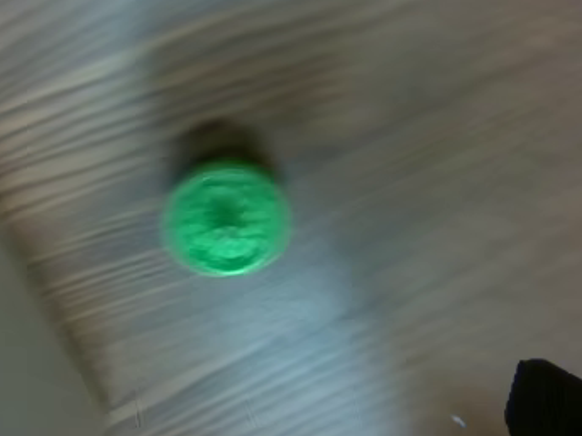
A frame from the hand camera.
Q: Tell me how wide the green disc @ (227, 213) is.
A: The green disc @ (227, 213): about 5.4 cm.
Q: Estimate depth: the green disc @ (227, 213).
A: Approximately 23.8 cm.
